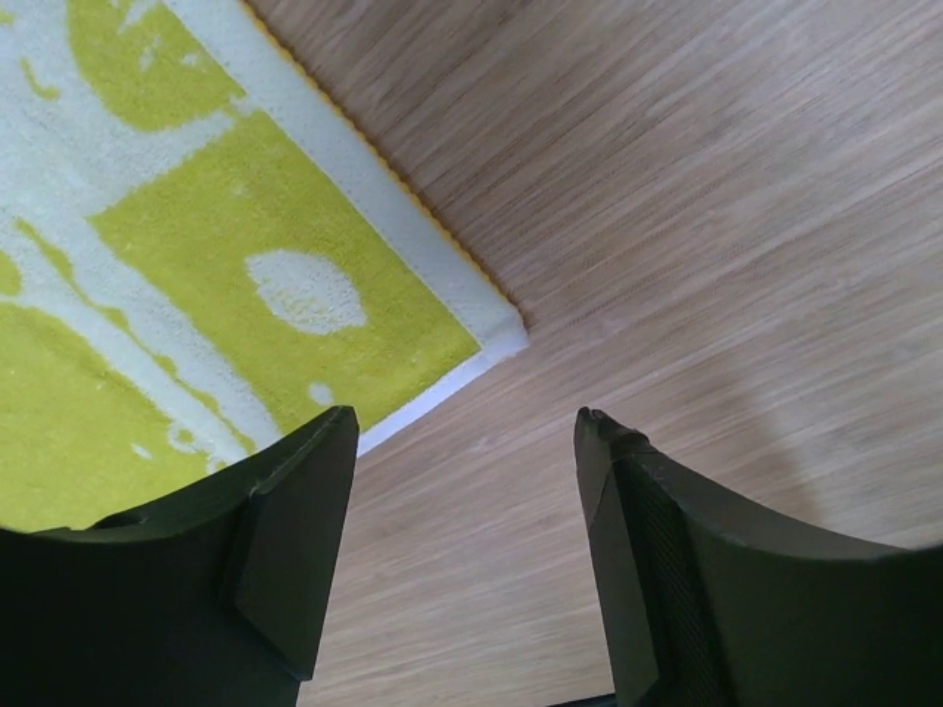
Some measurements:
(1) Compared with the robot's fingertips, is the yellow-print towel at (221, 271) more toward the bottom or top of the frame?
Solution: The yellow-print towel at (221, 271) is closer to the top edge than the robot's fingertips.
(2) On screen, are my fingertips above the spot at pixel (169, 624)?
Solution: Yes.
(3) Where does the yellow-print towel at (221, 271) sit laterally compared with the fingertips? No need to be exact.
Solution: Around 8 cm to the left.
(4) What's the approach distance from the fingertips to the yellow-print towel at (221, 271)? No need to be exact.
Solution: Approximately 6 cm.
